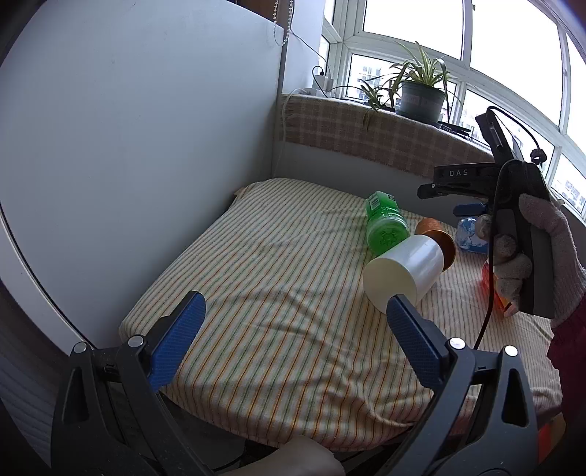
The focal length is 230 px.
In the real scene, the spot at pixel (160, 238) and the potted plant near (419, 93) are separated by 68 cm, point to point.
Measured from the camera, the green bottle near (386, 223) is 29 cm away.
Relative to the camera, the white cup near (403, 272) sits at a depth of 20 cm.
